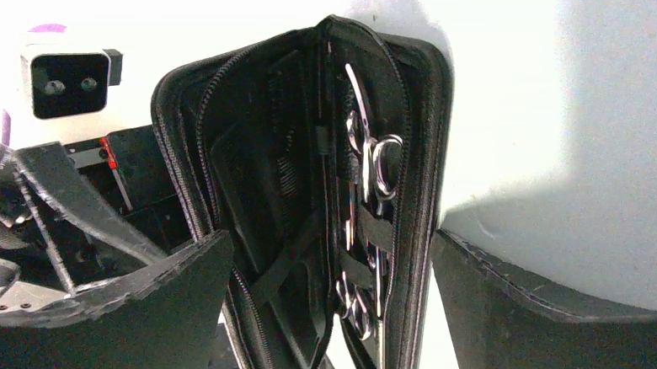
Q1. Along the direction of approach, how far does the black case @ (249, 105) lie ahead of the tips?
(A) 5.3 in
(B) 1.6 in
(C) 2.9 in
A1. (B)

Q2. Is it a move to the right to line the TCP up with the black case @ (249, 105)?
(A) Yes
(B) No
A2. (B)

